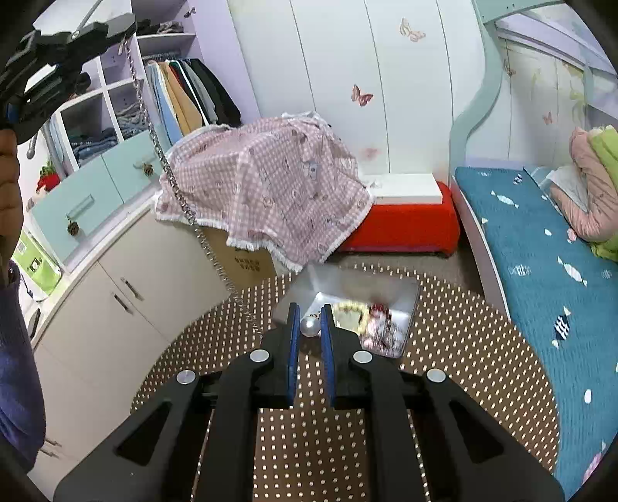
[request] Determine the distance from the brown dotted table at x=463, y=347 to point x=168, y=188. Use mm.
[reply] 1092
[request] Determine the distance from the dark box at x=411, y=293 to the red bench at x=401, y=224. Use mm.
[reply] 1004
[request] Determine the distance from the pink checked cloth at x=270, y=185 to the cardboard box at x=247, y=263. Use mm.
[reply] 435
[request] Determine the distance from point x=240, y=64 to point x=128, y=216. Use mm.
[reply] 1053
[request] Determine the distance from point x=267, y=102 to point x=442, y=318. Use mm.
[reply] 1454
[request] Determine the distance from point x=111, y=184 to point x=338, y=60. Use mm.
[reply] 1257
